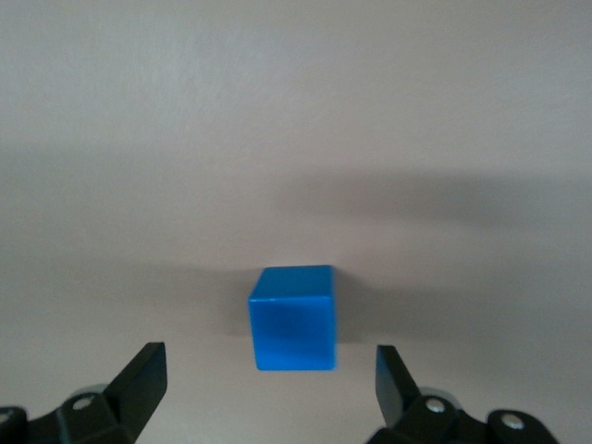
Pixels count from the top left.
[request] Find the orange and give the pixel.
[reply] I can't tell, because I don't see any orange.
[request] Point to a blue cube.
[reply] 292,316
